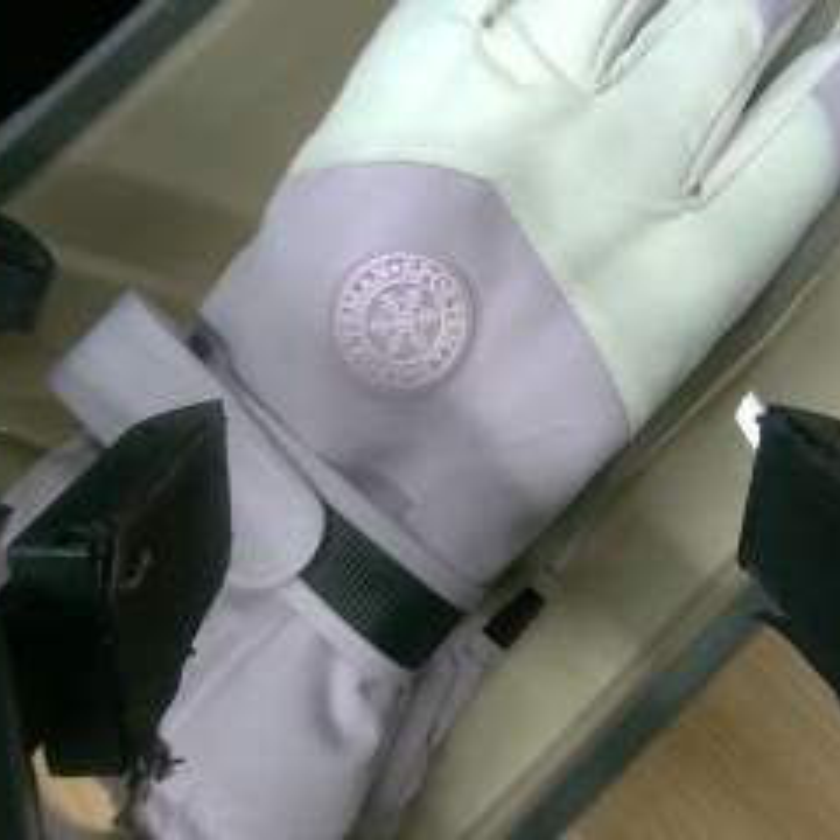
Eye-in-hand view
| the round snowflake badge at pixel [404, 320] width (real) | 2.7 cm |
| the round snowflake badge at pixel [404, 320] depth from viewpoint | 15.4 cm |
